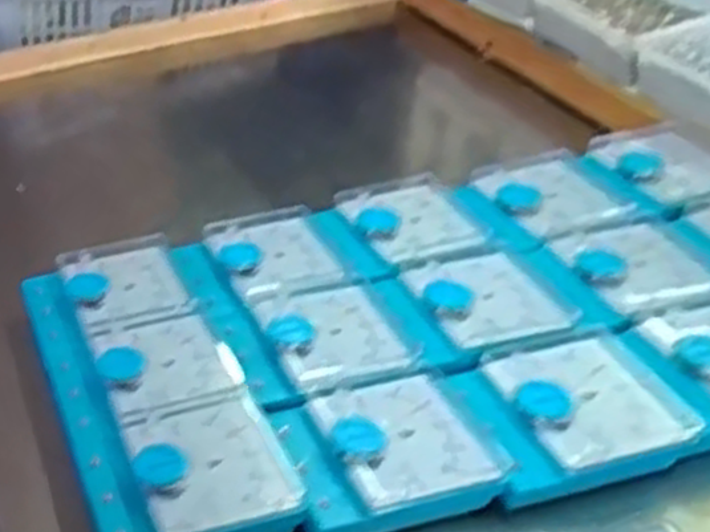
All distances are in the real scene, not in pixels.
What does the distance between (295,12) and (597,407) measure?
30.72 inches

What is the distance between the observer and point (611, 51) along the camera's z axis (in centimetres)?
97.6

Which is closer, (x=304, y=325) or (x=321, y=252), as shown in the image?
(x=304, y=325)

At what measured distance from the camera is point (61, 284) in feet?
2.203

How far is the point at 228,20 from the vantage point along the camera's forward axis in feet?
3.958

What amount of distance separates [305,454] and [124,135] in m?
0.737

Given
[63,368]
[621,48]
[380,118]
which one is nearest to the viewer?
[63,368]

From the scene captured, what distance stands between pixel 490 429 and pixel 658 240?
24.6 centimetres

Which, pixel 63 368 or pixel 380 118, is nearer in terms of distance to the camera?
pixel 63 368

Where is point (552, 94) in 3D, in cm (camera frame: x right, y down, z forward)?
(19.9, -17.9, 111.8)

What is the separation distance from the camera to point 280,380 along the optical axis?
2.001ft

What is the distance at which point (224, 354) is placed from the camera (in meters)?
0.621

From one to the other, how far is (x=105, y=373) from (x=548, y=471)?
27.1cm

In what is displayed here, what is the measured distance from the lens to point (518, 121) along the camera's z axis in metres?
1.161

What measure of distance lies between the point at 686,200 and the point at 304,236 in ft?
0.943

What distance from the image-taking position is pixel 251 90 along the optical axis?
4.318 ft

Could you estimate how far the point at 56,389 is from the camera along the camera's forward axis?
594mm

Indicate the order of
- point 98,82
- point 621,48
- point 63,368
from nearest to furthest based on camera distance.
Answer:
point 63,368 < point 621,48 < point 98,82

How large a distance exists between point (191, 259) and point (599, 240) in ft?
0.969

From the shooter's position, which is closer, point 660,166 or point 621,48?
point 660,166

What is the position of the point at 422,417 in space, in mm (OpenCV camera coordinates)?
(38, 92, 588)

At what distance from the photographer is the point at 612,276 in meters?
0.712

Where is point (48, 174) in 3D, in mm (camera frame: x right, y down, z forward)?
(-382, -119, 1149)
